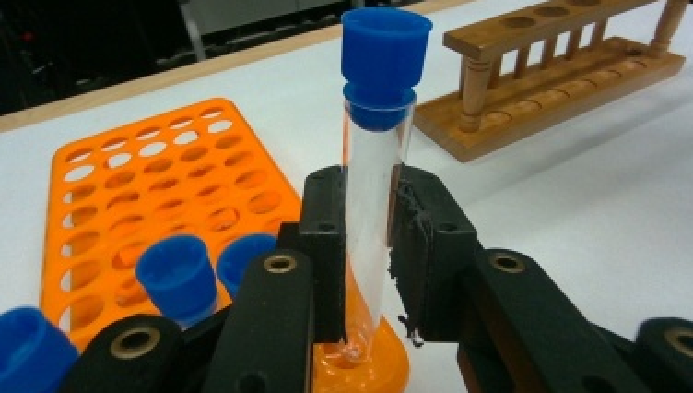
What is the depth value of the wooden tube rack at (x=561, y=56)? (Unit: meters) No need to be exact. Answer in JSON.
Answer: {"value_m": 0.37}
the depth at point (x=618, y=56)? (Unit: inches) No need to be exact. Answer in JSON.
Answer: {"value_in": 14}
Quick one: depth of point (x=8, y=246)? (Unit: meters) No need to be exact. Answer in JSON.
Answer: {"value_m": 0.26}
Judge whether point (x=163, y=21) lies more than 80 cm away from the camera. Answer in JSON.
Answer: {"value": true}
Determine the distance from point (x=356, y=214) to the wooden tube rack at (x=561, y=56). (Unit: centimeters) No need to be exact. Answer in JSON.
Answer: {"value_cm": 37}
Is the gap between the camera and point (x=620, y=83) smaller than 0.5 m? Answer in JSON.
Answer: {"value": true}
